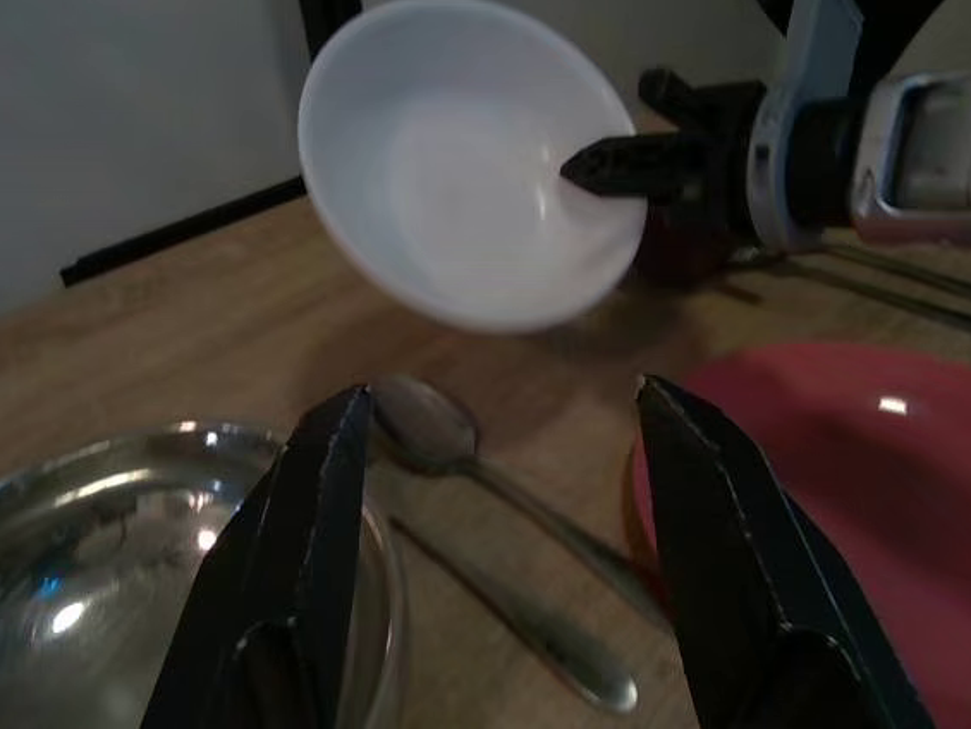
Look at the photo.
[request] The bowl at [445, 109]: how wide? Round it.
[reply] 15 cm
